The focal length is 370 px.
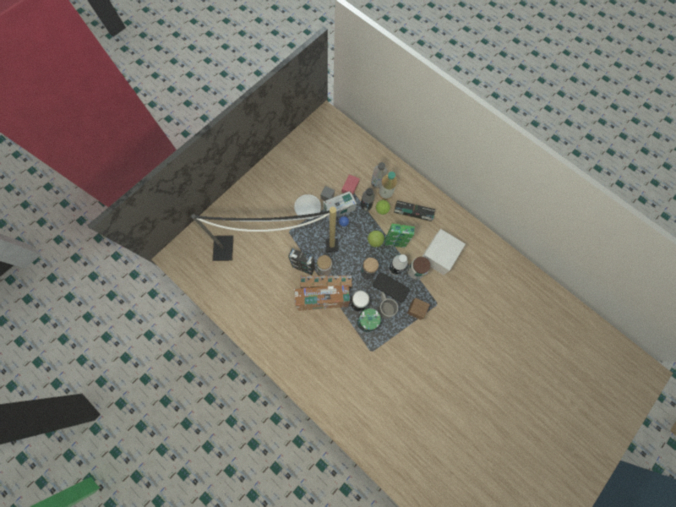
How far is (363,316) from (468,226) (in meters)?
0.64

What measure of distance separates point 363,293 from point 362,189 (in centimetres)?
51.0

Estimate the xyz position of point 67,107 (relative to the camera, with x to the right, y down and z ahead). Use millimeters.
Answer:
(-1112, -599, 1524)

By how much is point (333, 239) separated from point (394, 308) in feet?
1.22

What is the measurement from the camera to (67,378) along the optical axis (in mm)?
2157

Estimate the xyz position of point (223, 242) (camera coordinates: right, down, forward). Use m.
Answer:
(-0.484, -0.045, 1.570)

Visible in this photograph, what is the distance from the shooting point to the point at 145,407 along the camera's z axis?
212.4cm

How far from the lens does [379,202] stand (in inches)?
62.93

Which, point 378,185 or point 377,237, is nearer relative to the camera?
point 377,237

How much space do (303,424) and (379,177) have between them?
1.46 meters

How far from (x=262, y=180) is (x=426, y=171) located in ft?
2.55

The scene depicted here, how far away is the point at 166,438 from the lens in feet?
6.83

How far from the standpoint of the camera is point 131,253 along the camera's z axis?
237.5cm

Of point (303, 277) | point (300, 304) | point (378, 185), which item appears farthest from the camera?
point (378, 185)

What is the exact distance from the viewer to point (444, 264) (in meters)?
1.50

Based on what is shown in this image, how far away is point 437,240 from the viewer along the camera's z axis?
5.003ft

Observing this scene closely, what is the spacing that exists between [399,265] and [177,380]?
155.1 cm

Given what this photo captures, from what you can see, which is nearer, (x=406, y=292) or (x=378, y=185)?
(x=406, y=292)

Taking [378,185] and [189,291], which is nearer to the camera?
[189,291]

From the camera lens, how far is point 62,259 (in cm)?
235.2

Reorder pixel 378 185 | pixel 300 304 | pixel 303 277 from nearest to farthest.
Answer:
1. pixel 300 304
2. pixel 303 277
3. pixel 378 185

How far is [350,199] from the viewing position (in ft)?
5.17

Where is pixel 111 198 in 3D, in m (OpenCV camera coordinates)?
(-1.251, -0.302, 2.054)
